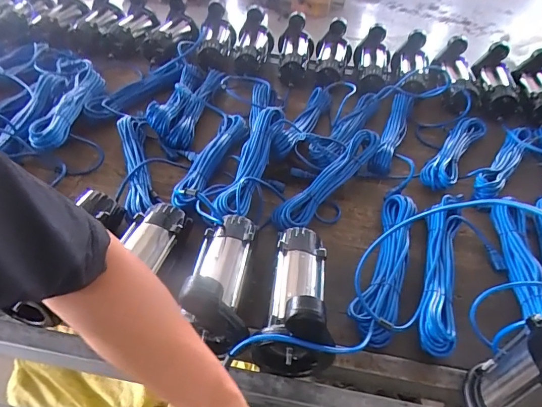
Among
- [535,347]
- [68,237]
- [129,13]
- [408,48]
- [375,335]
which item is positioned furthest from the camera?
[129,13]

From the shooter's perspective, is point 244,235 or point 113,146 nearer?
point 244,235

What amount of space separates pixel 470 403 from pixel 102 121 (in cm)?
94.1

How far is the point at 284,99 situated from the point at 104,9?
0.686 meters

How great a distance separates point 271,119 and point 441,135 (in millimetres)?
498

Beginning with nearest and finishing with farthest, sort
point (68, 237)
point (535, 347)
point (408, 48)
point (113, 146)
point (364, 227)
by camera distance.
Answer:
point (68, 237), point (535, 347), point (364, 227), point (113, 146), point (408, 48)

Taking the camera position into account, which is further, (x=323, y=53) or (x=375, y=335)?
(x=323, y=53)

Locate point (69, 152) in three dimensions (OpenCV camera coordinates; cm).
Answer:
(-44.9, -11.4, 87.2)

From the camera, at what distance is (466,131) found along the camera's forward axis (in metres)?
1.029

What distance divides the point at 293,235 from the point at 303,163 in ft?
0.897

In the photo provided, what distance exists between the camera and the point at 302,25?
113.3 cm

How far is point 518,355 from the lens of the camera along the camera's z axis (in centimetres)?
50.7

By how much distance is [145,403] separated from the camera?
1.124m

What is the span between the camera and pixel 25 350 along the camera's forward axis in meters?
0.601

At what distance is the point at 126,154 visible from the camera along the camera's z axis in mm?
871

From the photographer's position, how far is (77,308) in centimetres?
39.4

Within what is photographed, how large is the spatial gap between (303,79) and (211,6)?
376 millimetres

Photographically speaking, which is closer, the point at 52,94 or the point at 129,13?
the point at 52,94

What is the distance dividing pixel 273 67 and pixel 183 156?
0.510 meters

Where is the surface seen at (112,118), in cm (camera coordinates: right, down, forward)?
(-38.6, -20.8, 95.7)

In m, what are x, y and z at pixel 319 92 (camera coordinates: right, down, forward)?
(0.129, -0.298, 1.050)

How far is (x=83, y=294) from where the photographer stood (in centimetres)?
39.1

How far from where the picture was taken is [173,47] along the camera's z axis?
1.178m
